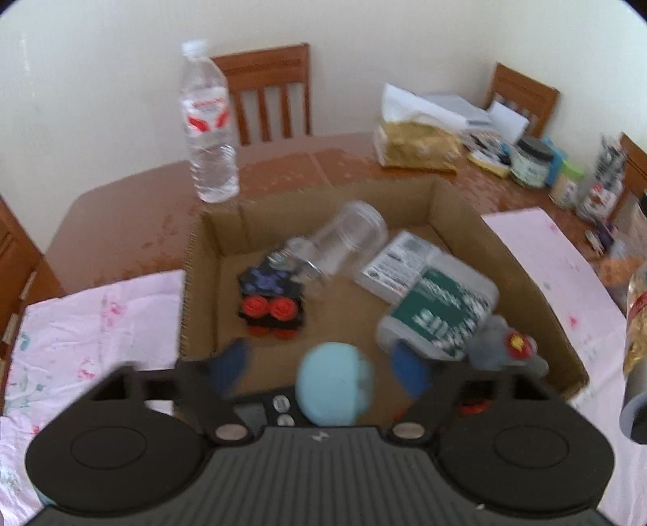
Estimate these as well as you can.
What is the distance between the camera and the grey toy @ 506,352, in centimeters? Roughly 14.6 cm.
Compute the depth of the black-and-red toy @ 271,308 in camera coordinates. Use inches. It's 8.7 in away.
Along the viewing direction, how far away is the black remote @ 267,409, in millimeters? Depth: 183 mm.
